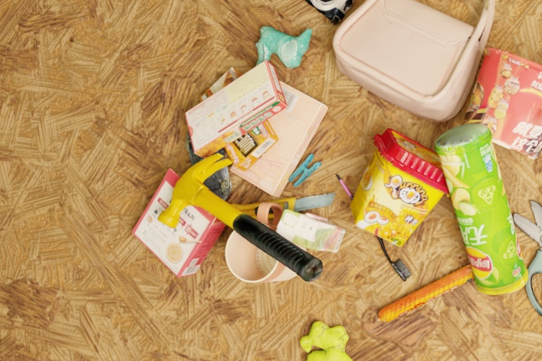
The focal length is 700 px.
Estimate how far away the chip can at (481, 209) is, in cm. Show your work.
Opposite edges: (458, 125), (509, 293)
Real size parallel to the image plane ≈ 22.2 cm
Size in pixels = √((509 − 458)² + (293 − 125)²) = 176 px
Depth = focal length × real size / size in pixels = 700 × 22.2 / 176 = 88.3 cm
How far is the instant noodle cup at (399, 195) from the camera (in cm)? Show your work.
Opposite edges: (420, 144), (376, 236)
Real size parallel to the image plane ≈ 13.8 cm
Size in pixels = √((420 − 376)² + (236 − 144)²) = 102 px
Depth = focal length × real size / size in pixels = 700 × 13.8 / 102 = 94.7 cm
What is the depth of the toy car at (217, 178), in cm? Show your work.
Opposite edges: (186, 134), (226, 199)
Real size parallel to the image plane ≈ 11.8 cm
Size in pixels = √((226 − 186)² + (199 − 134)²) = 76 px
Depth = focal length × real size / size in pixels = 700 × 11.8 / 76 = 108.7 cm
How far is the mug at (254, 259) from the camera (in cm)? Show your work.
Opposite edges: (261, 202), (261, 283)
Real size parallel to the image plane ≈ 11.6 cm
Size in pixels = 283 − 202 = 81 px
Depth = focal length × real size / size in pixels = 700 × 11.6 / 81 = 100.2 cm
